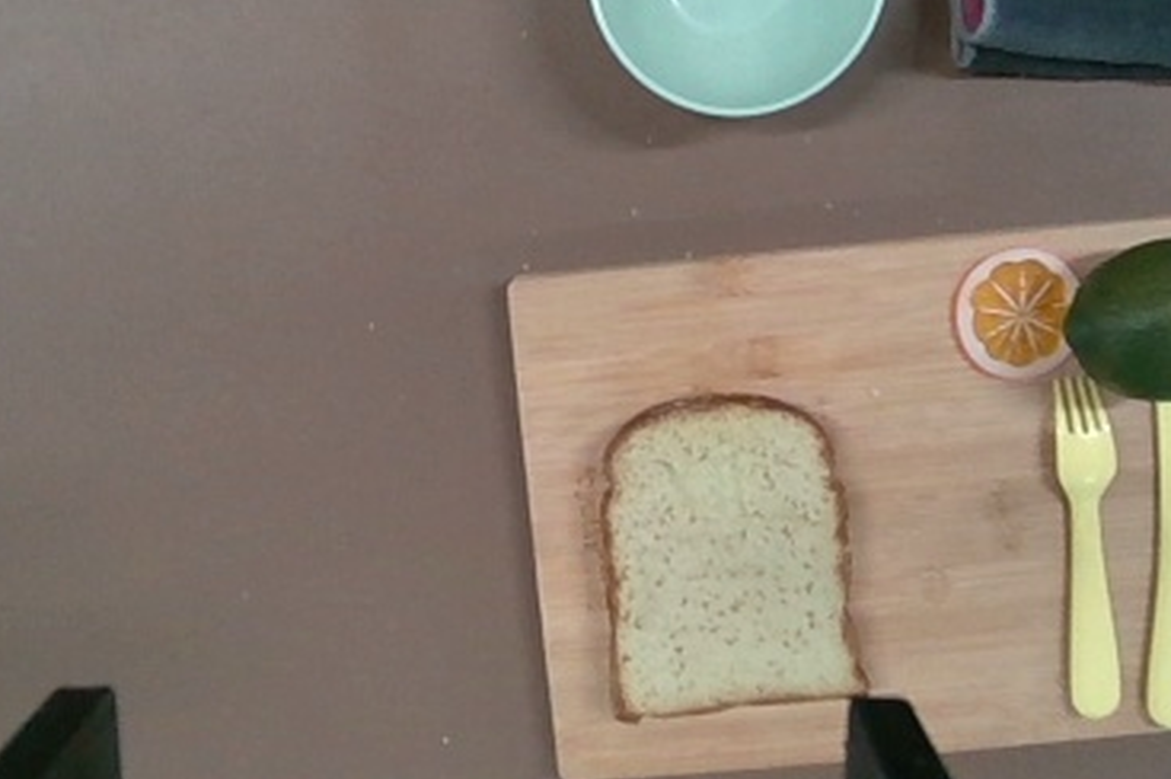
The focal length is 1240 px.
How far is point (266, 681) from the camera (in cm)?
58.7
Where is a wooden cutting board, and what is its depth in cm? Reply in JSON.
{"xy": [840, 333], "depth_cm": 54.6}
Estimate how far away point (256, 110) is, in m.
0.554
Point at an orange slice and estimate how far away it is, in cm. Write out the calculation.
Position in the image: (1009, 304)
Edge pixels: (1016, 250), (1016, 378)
Size in pixels = 378 - 250 = 128 px
Real size ~ 5.6 cm
Depth = focal length * real size / size in pixels = 1240 * 5.6 / 128 = 54.2 cm
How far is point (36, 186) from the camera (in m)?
0.561
